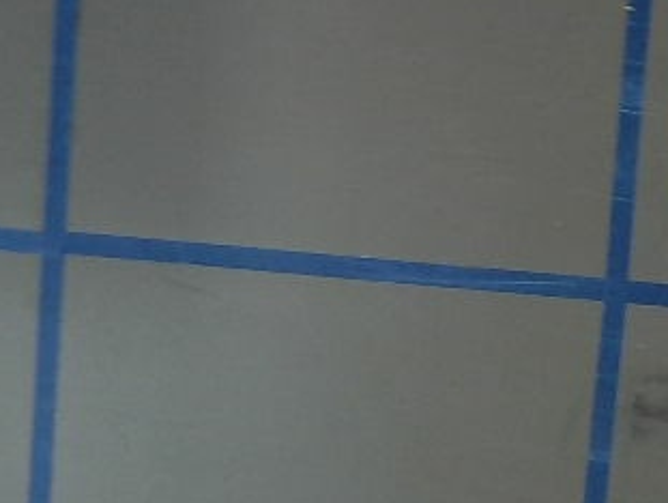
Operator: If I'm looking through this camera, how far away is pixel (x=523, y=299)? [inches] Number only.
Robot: 16.8
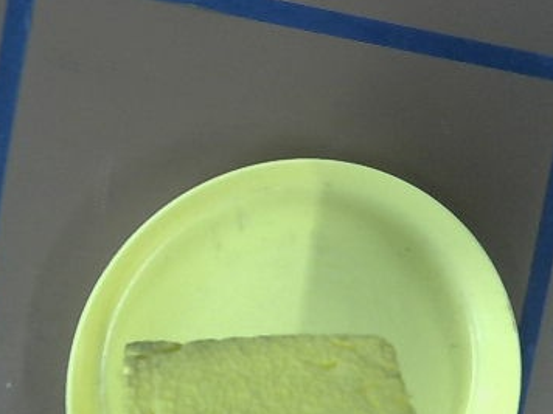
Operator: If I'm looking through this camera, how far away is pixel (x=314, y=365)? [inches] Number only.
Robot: 5.6
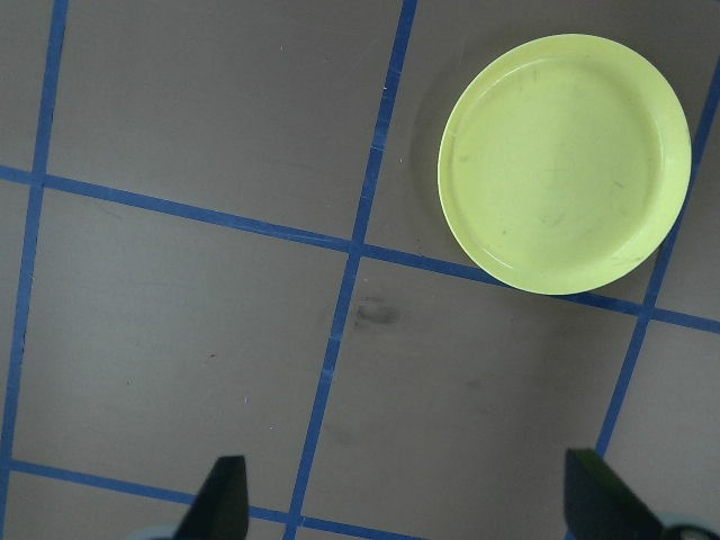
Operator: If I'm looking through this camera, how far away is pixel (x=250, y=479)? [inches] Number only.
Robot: 17.2
